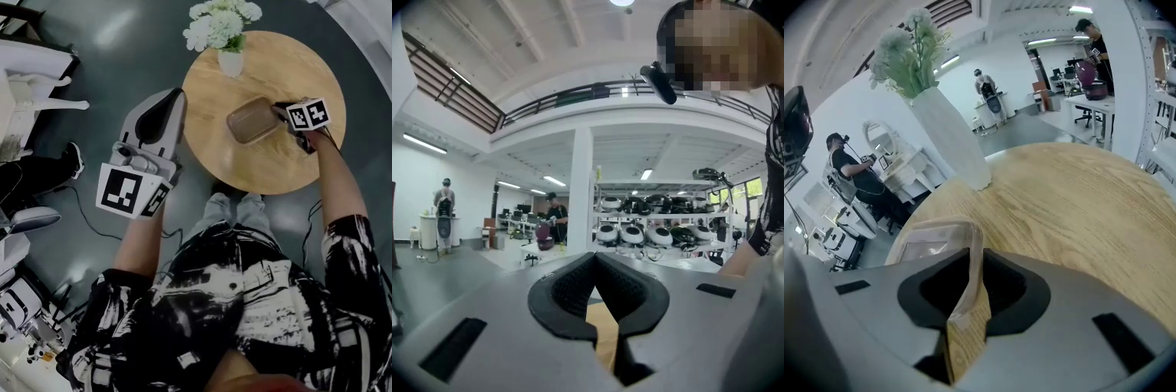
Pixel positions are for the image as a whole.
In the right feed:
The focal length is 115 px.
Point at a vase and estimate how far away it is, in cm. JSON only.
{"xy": [950, 138], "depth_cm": 17.6}
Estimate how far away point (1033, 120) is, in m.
2.23
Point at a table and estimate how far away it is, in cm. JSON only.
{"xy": [1078, 206], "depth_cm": 12.9}
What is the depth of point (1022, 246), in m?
0.14
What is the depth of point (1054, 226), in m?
0.13
